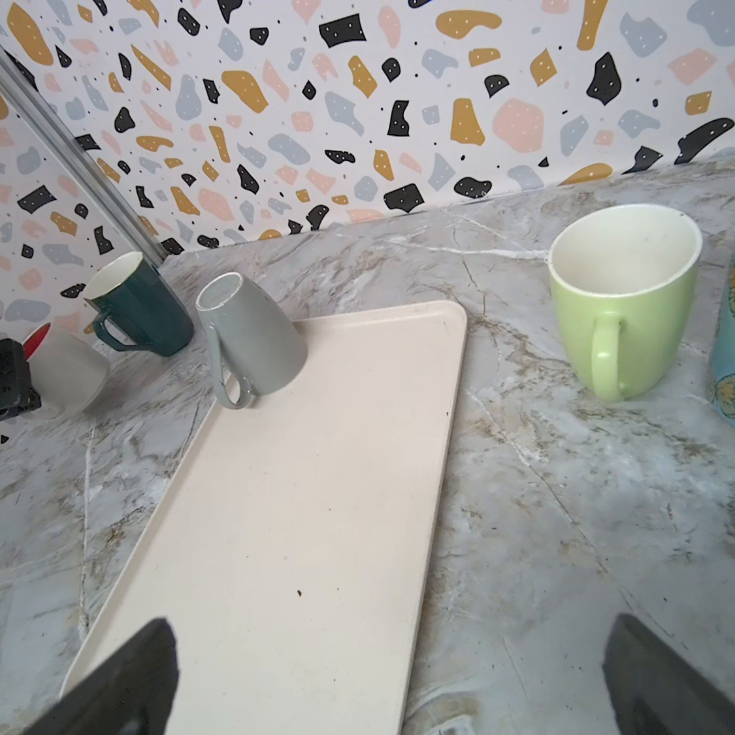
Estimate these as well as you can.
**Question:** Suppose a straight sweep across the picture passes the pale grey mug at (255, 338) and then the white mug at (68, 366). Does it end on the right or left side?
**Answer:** Left

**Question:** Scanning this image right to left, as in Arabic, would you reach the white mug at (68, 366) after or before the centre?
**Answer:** After

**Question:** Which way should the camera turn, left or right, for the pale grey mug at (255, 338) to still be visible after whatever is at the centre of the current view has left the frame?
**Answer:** Left

